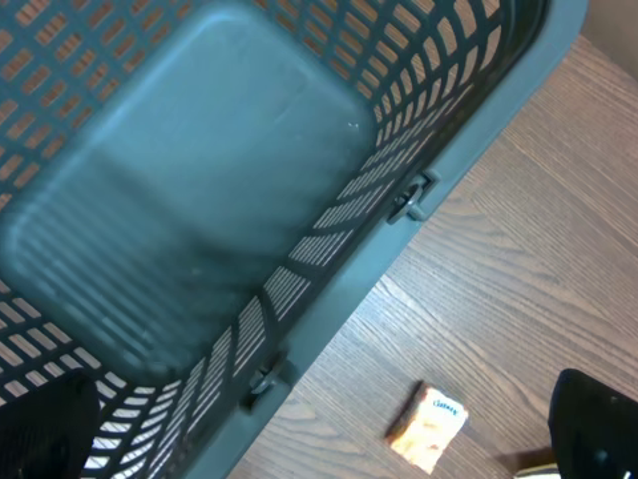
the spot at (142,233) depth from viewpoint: 17.2 inches
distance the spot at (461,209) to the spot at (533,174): 3.8 inches
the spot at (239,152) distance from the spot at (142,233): 5.1 inches
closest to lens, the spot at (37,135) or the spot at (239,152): the spot at (37,135)
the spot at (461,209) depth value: 19.1 inches
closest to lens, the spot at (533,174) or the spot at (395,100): the spot at (395,100)
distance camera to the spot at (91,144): 16.9 inches
